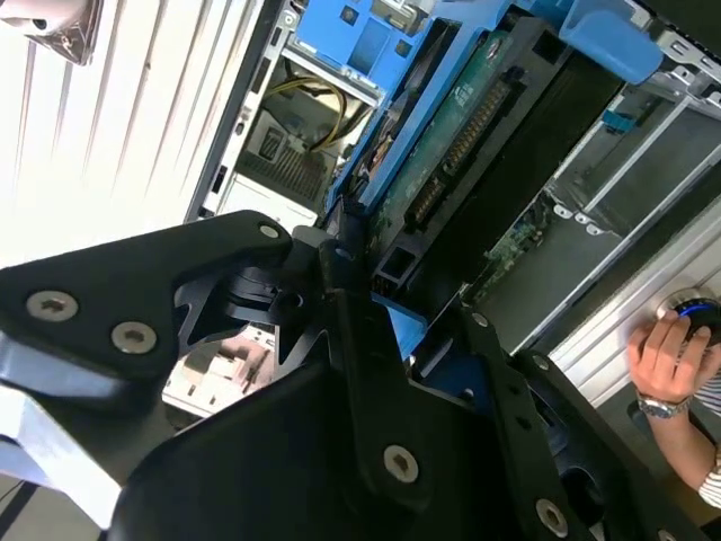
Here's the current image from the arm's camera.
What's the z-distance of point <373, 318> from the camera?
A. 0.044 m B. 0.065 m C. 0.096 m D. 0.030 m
C. 0.096 m
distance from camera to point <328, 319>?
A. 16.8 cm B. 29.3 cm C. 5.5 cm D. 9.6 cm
D. 9.6 cm
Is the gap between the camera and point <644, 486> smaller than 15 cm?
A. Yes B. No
A. Yes
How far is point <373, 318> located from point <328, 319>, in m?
0.010 m
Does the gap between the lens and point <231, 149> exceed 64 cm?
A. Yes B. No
B. No
